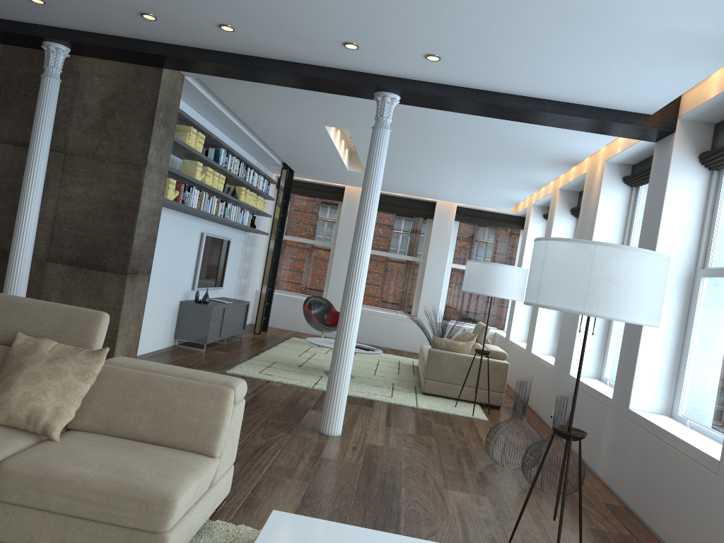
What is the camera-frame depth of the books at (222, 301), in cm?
931.3
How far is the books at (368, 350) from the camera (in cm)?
813.1
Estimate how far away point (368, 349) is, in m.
8.146
